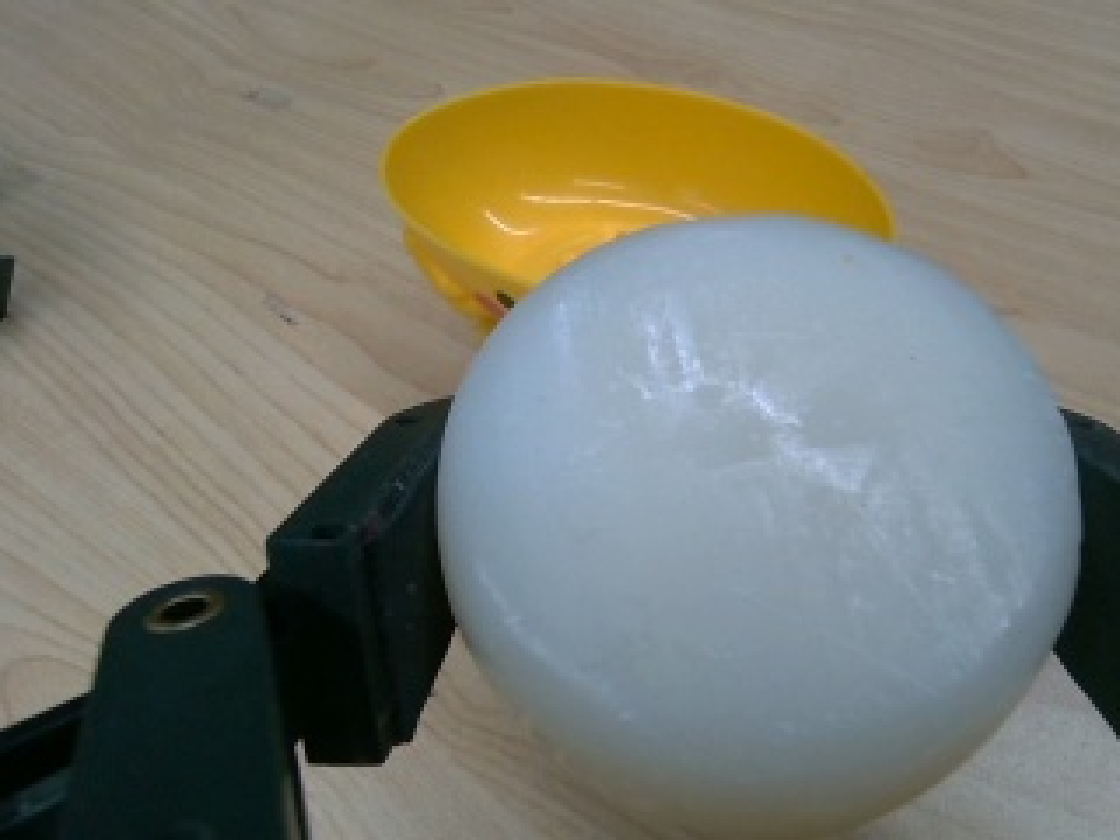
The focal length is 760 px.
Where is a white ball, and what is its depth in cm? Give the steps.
Pixel: (761, 491)
Opposite edges: (537, 293), (982, 739)
Span in pixels = sqrt((982 - 537)**2 + (739 - 293)**2) = 630 px
True span ~ 6.0 cm
Depth = focal length * true span / span in pixels = 760 * 6.0 / 630 = 7.2 cm
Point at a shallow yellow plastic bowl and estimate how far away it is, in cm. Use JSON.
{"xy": [540, 166], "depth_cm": 20.7}
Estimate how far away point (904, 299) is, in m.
0.078
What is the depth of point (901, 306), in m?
0.077
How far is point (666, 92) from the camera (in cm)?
19.2
